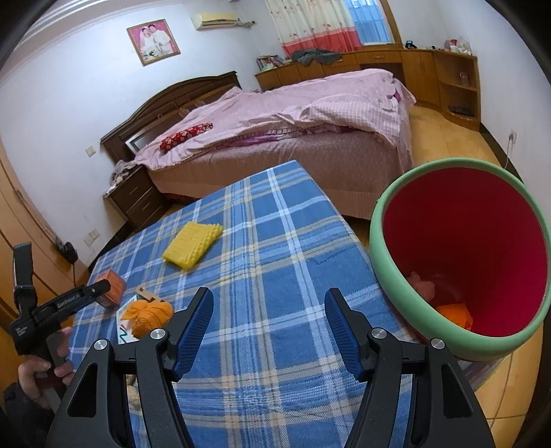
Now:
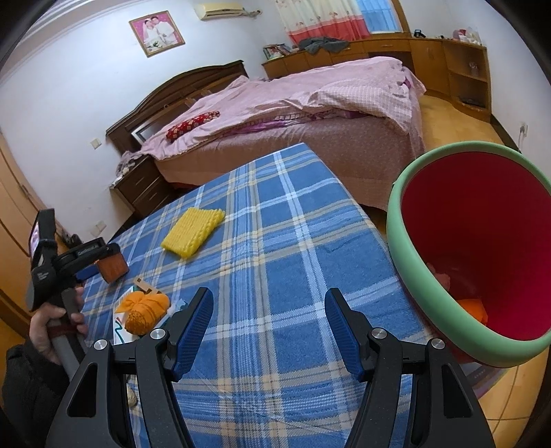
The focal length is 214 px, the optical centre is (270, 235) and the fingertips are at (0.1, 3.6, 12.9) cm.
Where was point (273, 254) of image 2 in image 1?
[269, 266]
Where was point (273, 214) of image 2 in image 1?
[268, 230]
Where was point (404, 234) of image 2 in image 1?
[384, 249]
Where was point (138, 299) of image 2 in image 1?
[143, 307]
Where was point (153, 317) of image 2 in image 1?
[159, 324]
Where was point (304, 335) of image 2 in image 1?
[298, 335]
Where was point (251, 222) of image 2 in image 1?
[247, 237]
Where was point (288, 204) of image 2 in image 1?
[281, 220]
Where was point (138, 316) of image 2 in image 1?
[145, 322]
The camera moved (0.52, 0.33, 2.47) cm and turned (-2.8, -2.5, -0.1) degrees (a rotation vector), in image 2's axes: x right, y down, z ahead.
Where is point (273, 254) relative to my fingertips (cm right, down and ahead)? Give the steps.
In image 1: (269, 266)
Lens distortion: small
Without the rotation = (269, 266) rotated by (2.8, 2.5, 0.1) degrees = (278, 255)
Disparity in x = 278 − 273 = 5 px, too small to triangulate
Depth ≈ 20.4 cm
Right of the camera = (x − centre x) × depth ÷ focal length = (273 − 270) × 20.4 ÷ 214 = 0.3 cm
Down from the camera = (y − centre y) × depth ÷ focal length = (254 − 235) × 20.4 ÷ 214 = 1.8 cm
Offset = (right, down, depth) − fingertips = (0.3, 1.8, 20.4) − (0.1, 3.6, 12.9) = (0.2, -1.8, 7.5) cm
Would the fingertips close on that exact spot? no
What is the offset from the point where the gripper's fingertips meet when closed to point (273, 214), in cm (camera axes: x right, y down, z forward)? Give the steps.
In image 1: (268, 230)
Lens distortion: small
Without the rotation = (268, 230) rotated by (2.8, 2.5, 0.1) degrees = (277, 220)
Disparity in y = 220 − 214 = 6 px, too small to triangulate
Depth ≈ 24.5 cm
Right of the camera = (x − centre x) × depth ÷ focal length = (273 − 270) × 24.5 ÷ 214 = 0.3 cm
Down from the camera = (y − centre y) × depth ÷ focal length = (214 − 235) × 24.5 ÷ 214 = -2.4 cm
Offset = (right, down, depth) − fingertips = (0.3, -2.4, 24.5) − (0.1, 3.6, 12.9) = (0.2, -6.0, 11.6) cm
Would the fingertips close on that exact spot? no
